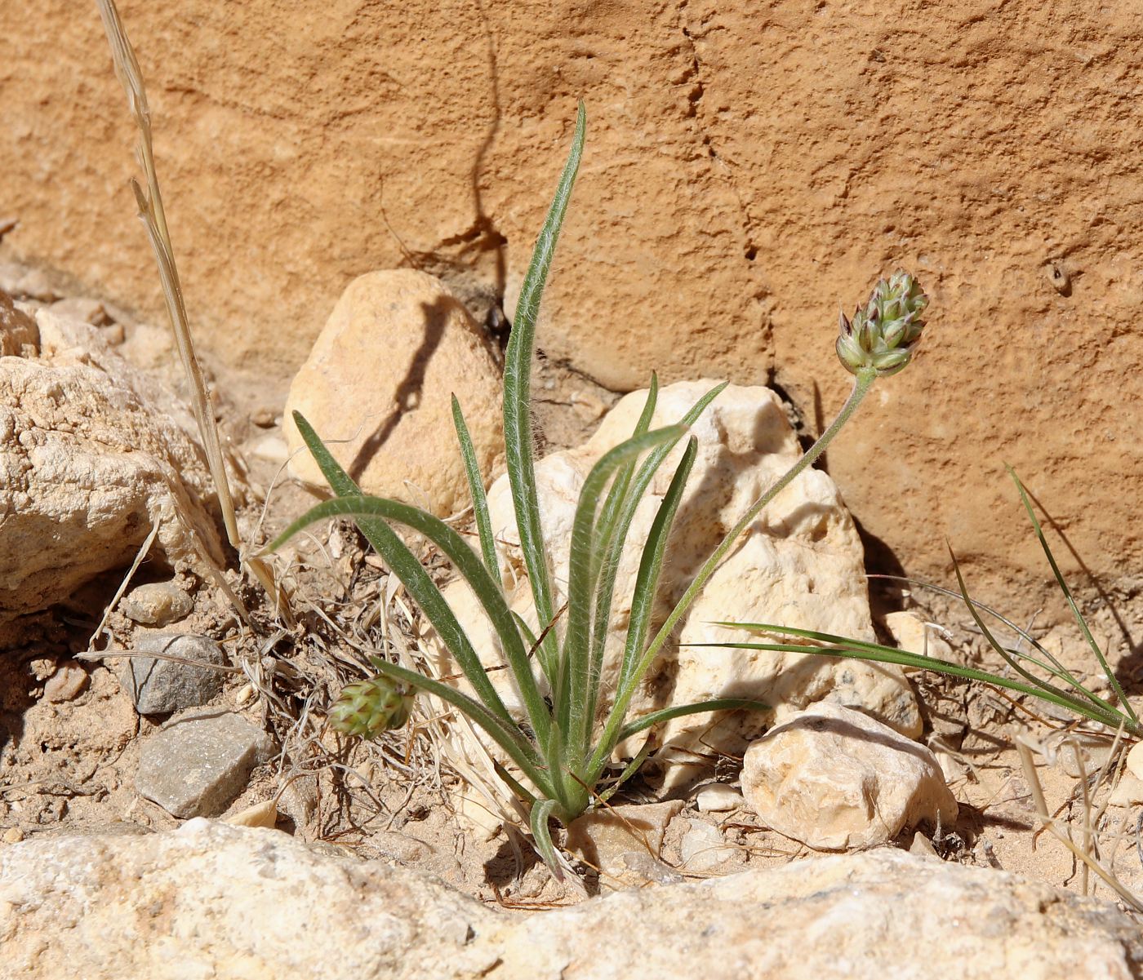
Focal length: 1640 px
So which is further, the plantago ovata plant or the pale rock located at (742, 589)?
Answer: the pale rock
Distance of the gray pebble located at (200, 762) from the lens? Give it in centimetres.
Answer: 19.1 centimeters
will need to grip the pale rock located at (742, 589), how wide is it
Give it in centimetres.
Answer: 5.6 centimeters
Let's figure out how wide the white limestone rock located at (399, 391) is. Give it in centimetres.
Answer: 2.8 centimeters
